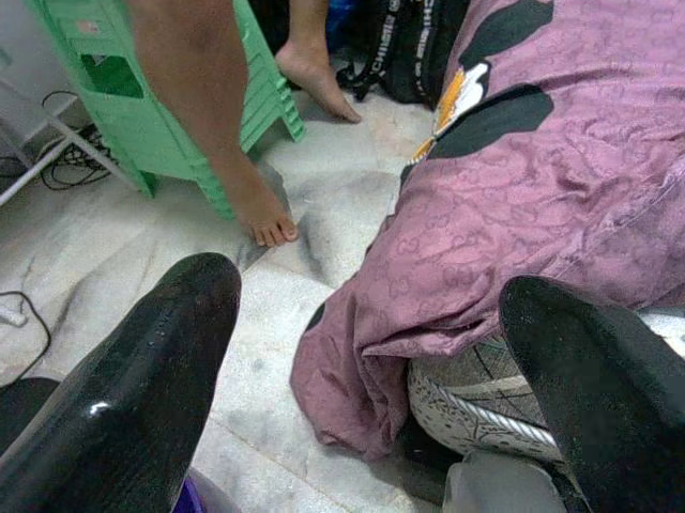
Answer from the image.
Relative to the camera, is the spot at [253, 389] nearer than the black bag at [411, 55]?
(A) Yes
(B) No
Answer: A
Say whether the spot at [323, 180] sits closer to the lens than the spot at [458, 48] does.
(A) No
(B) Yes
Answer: A
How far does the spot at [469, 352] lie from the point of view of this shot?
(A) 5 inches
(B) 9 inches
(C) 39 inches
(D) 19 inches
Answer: B
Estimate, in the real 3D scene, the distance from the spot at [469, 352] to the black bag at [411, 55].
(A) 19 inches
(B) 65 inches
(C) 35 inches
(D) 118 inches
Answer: C
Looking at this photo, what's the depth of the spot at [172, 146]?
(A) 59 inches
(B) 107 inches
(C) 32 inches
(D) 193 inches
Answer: C
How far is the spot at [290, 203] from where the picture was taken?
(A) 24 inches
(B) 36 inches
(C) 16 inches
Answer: B
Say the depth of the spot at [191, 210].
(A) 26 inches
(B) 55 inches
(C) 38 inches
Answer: C
